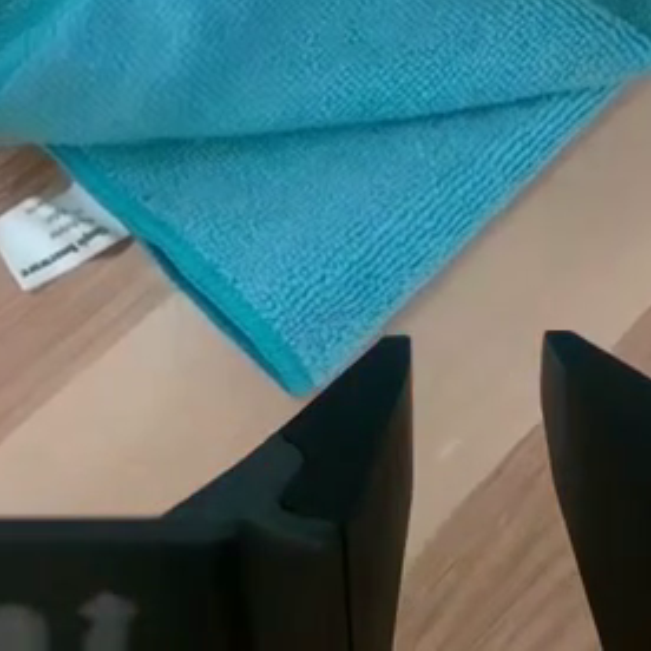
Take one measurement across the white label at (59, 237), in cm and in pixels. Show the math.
Physical size ≈ 2.1 cm
Opposite edges: (37, 198), (76, 266)
Apparent size = √((76 − 37)² + (266 − 198)²) = 78 px
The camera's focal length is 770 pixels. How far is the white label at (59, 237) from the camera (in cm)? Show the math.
Distance = focal length × physical size / apparent size = 770 × 2.1 / 78 = 20.7 cm
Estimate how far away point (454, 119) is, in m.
0.20
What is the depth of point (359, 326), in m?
0.18
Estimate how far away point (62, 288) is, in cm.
19.2
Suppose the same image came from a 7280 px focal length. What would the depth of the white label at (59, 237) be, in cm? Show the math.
Distance = focal length × physical size / apparent size = 7280 × 2.1 / 78 = 196.0 cm
